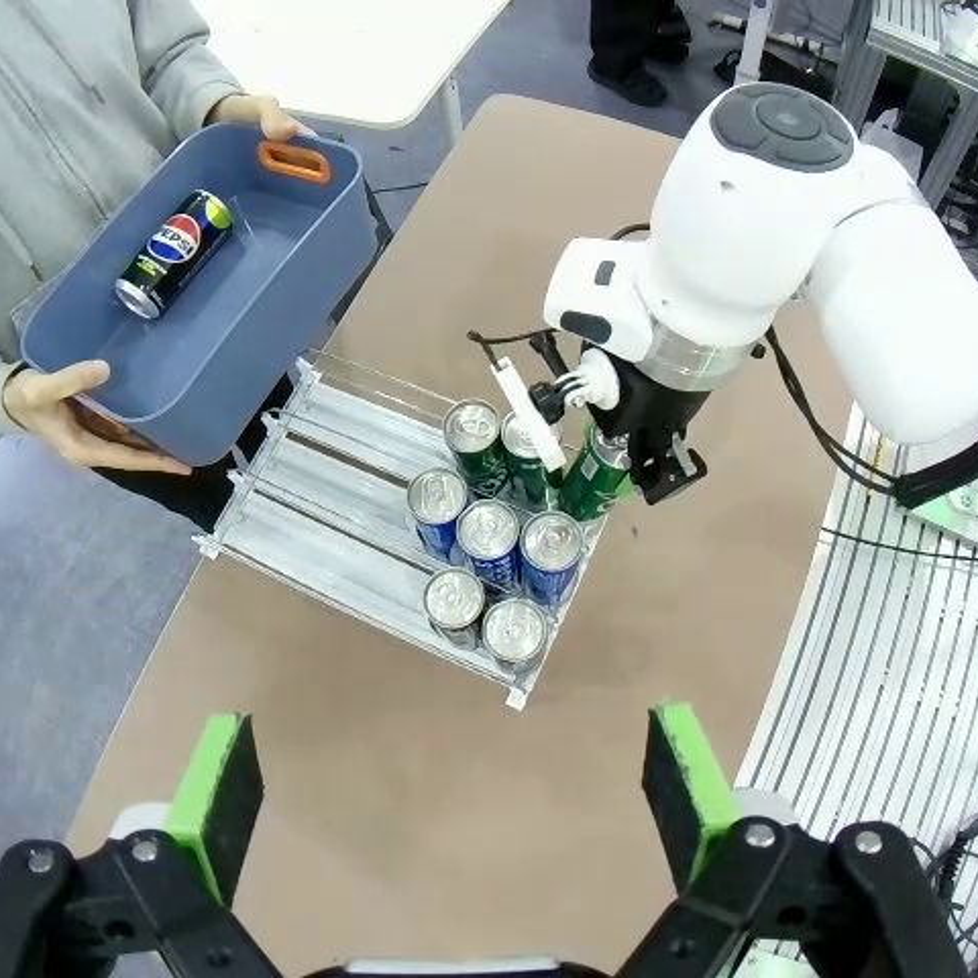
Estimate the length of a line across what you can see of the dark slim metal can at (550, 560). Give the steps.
Actual size ≈ 4.6 cm
Edges: (522, 556), (578, 565)
Apparent size = sqrt((578 - 522)^2 + (565 - 556)^2) = 57 px
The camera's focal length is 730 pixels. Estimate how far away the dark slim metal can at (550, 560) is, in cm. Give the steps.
Depth = focal length * actual size / apparent size = 730 * 4.6 / 57 = 58.9 cm
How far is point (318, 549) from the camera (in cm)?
75.2
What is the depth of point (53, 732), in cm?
159.8
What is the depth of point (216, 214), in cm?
60.9
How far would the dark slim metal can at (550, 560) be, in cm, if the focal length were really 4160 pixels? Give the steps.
Depth = focal length * actual size / apparent size = 4160 * 4.6 / 57 = 335.7 cm
